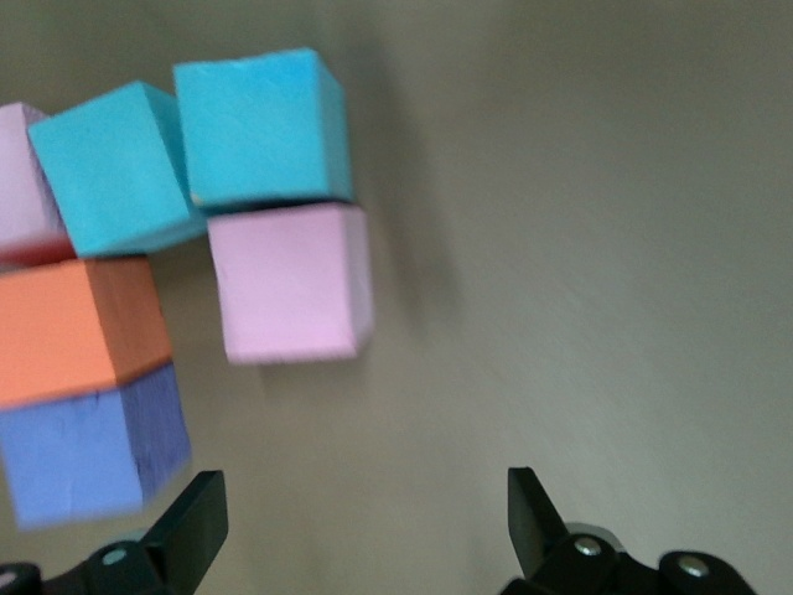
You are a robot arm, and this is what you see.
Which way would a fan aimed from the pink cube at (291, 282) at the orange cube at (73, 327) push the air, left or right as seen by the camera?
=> left
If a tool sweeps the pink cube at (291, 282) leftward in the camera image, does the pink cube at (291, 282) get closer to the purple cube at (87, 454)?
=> yes
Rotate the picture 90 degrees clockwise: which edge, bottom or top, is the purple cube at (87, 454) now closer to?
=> top
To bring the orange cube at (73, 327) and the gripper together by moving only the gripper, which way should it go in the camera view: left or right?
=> left
